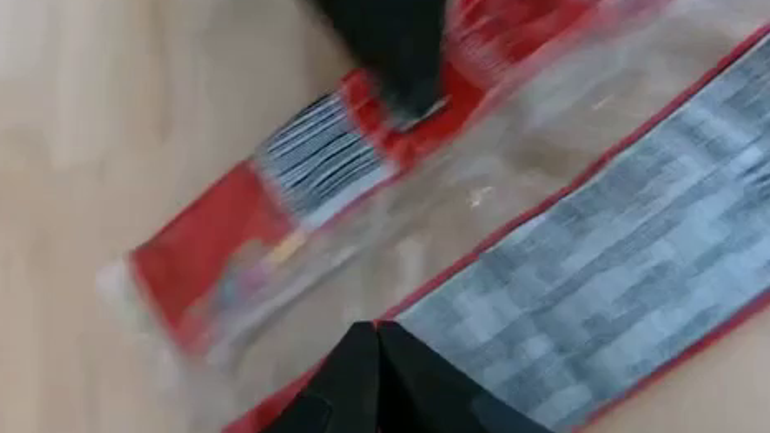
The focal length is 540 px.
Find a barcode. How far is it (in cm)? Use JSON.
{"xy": [321, 164], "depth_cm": 15.4}
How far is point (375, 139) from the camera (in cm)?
15.1
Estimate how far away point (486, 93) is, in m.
0.146
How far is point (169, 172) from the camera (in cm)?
16.7
